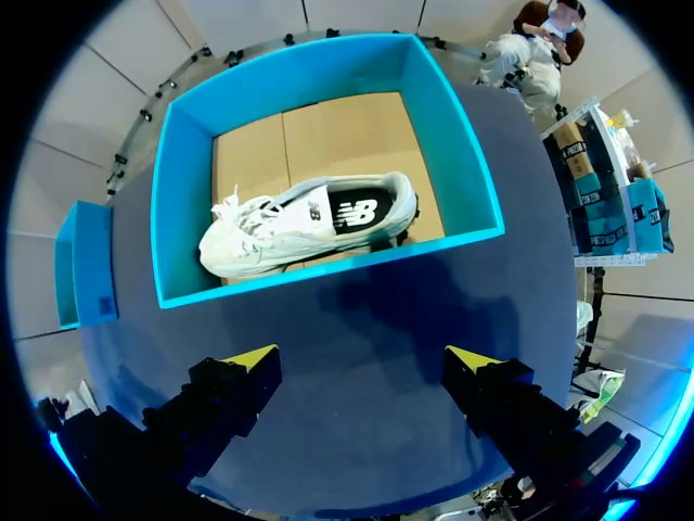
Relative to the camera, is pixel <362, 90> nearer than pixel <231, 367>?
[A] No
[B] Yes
A
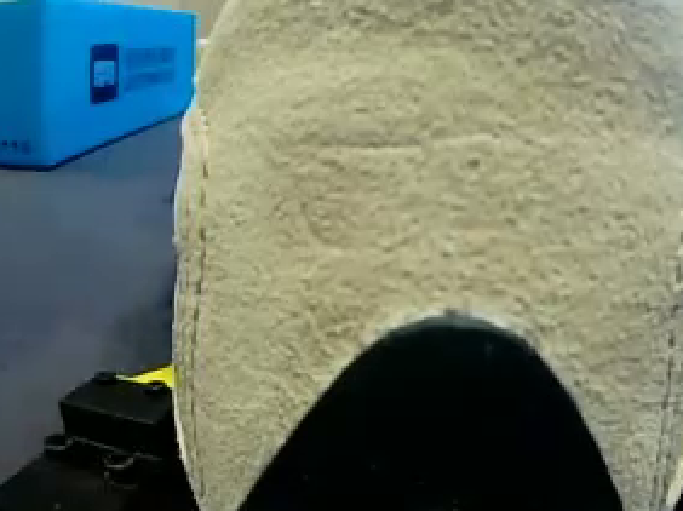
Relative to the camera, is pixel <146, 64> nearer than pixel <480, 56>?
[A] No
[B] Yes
A
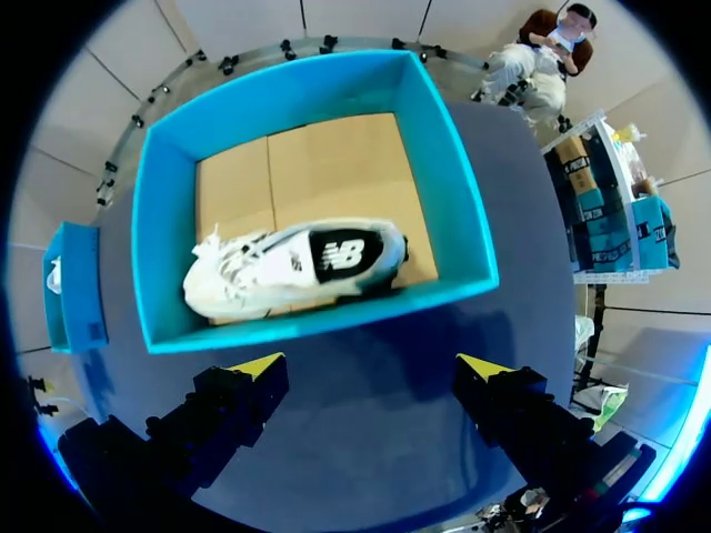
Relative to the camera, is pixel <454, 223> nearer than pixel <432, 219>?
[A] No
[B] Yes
B
